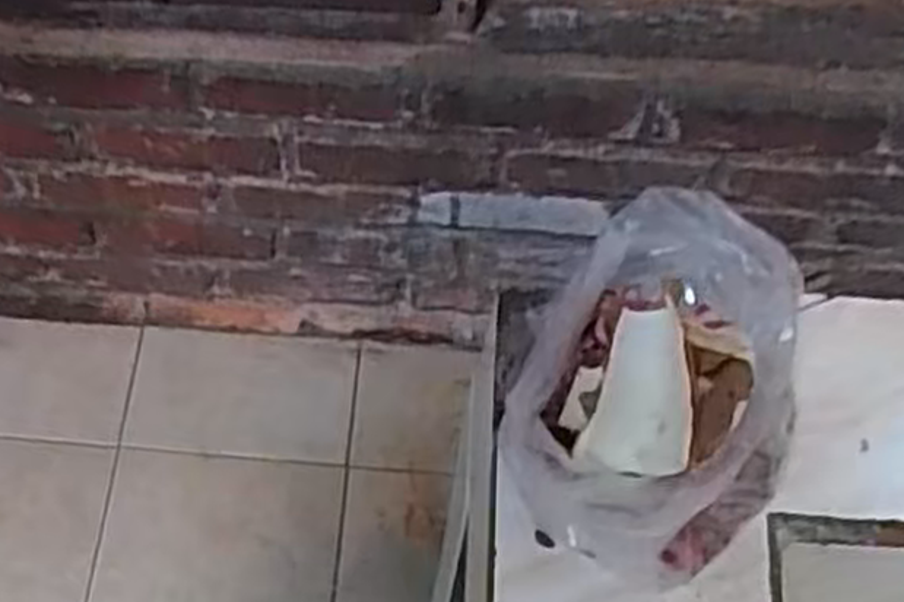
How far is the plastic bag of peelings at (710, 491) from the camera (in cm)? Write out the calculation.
Edge pixels: (654, 186), (654, 586)
True size ≈ 18.6 cm
Size in pixels = 586 - 186 = 400 px
Focal length ≈ 1150 px
Depth = focal length · true size / size in pixels = 1150 · 18.6 / 400 = 53.5 cm
